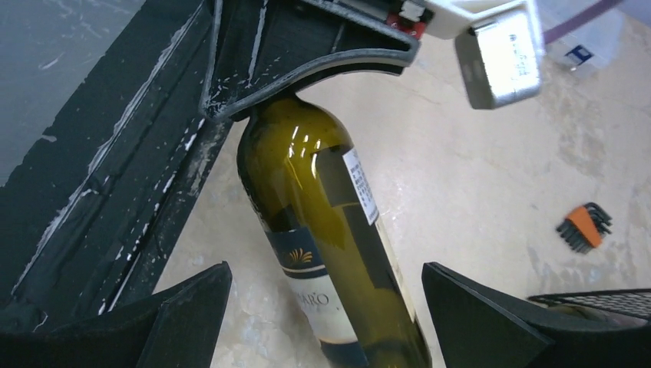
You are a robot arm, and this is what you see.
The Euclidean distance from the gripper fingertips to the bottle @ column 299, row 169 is 0.060 m.
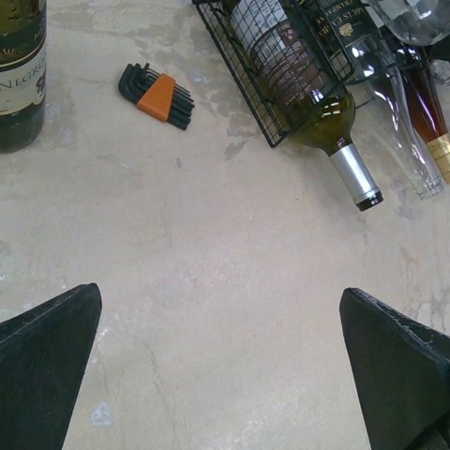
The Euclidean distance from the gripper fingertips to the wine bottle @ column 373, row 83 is 0.402 m.
